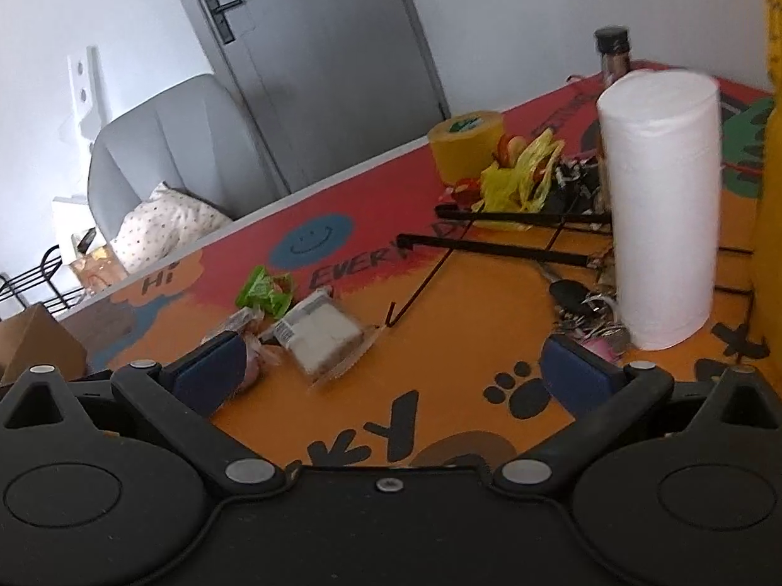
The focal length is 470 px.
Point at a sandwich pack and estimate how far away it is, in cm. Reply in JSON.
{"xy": [323, 328], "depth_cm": 31.9}
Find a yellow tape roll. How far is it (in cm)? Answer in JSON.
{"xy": [464, 139], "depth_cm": 43.4}
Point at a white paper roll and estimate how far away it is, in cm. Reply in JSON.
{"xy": [659, 204], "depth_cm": 18.5}
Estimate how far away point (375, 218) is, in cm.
47.2
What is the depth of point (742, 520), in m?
0.037
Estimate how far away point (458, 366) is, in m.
0.281
